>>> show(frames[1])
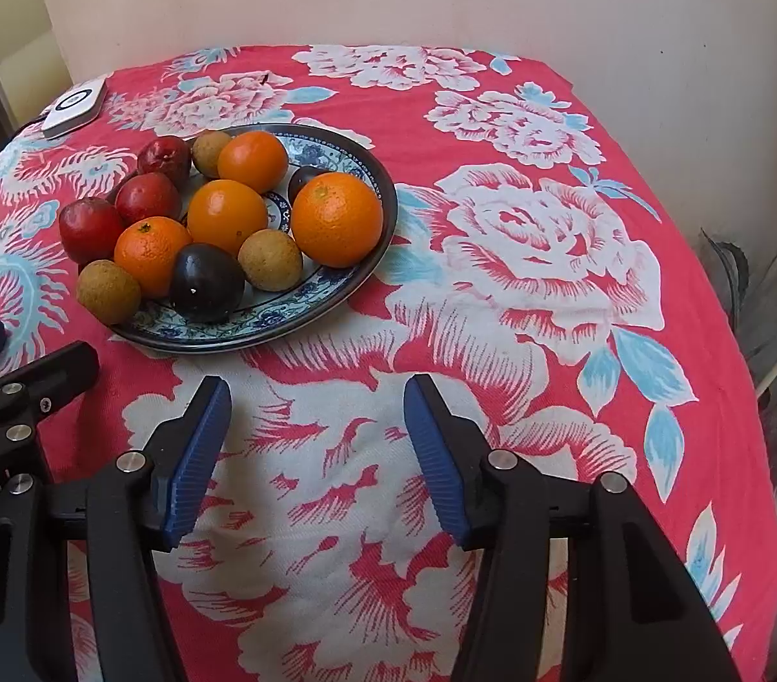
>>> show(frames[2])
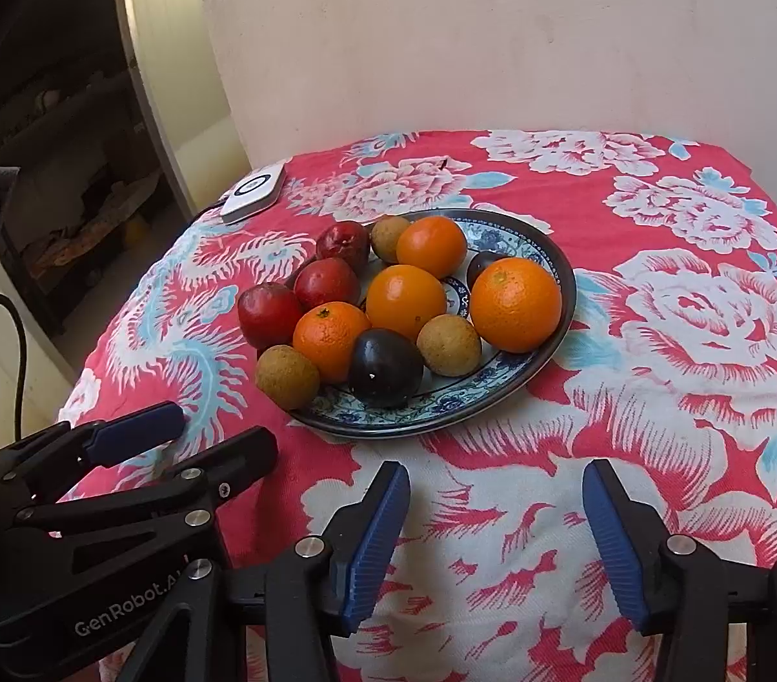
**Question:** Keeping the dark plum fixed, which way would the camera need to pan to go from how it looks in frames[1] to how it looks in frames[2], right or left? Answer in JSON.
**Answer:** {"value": "left"}

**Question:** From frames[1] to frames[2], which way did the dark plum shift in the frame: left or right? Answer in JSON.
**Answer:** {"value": "right"}

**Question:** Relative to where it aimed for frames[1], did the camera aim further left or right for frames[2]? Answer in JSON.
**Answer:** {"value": "left"}

